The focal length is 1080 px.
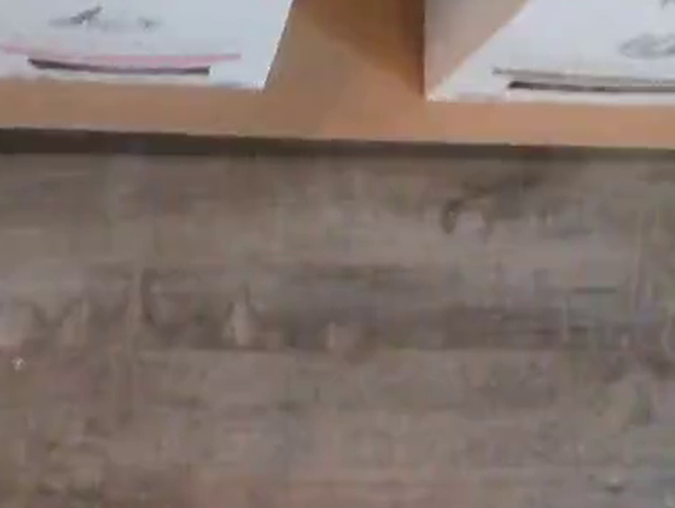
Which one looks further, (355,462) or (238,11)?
(355,462)

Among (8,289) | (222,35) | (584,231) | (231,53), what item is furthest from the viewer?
(584,231)

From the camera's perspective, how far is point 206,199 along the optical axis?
53.1 centimetres

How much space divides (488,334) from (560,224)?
2.63 inches

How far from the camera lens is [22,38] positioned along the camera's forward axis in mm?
374

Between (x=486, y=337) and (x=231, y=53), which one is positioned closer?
(x=231, y=53)

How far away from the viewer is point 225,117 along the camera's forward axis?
46.6cm

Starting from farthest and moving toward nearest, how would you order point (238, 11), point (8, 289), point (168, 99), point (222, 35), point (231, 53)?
point (8, 289), point (168, 99), point (231, 53), point (222, 35), point (238, 11)

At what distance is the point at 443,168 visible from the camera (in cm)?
54.9

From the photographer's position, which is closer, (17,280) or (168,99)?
(168,99)

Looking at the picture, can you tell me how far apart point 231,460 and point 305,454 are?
3.6cm

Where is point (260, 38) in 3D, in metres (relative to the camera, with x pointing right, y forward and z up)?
(-0.027, 0.380, 0.076)

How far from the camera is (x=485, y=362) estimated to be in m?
0.543

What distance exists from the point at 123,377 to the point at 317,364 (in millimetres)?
94

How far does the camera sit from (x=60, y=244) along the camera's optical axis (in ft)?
1.703

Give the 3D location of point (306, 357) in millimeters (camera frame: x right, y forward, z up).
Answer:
(-15, 531, -50)

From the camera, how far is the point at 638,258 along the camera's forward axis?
21.99 inches

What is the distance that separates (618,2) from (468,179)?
9.06 inches

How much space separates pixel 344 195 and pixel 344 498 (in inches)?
5.77

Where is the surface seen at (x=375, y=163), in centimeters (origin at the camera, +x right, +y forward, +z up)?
(1.9, 54.5, 4.6)

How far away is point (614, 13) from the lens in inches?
13.15

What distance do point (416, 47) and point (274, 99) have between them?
0.220 feet

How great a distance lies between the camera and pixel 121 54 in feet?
1.299
